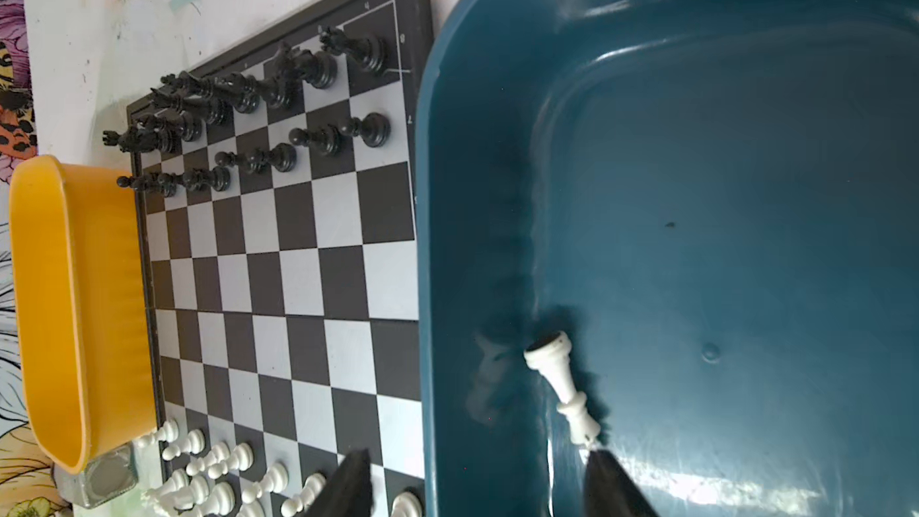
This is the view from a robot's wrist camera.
- If you pan a magnifier downward starting at the photo's top edge, which of the white chessman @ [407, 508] or the black chessmen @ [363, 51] does it pass over first?
- the black chessmen
- From the camera's view, is it false that the black chessmen is to the right of the gripper?
- yes
- From the wrist camera's view, if the gripper slides left, is it moving away from or toward the black chessmen?
- toward
